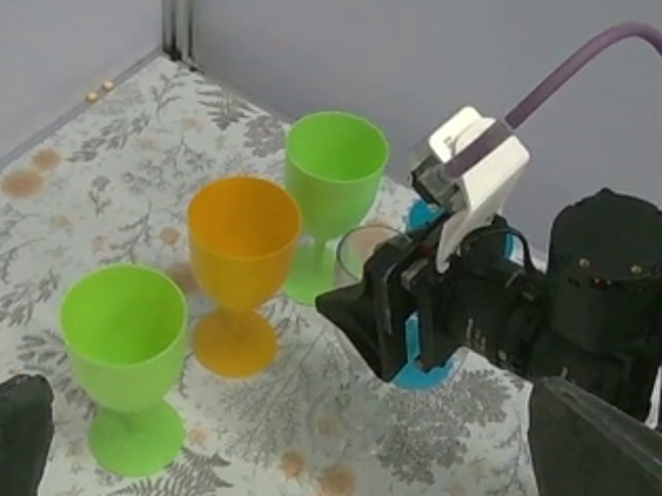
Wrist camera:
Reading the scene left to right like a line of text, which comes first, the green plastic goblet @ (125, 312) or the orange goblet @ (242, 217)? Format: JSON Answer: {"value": "the green plastic goblet"}
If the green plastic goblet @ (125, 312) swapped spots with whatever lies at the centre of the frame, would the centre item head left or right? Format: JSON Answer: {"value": "left"}
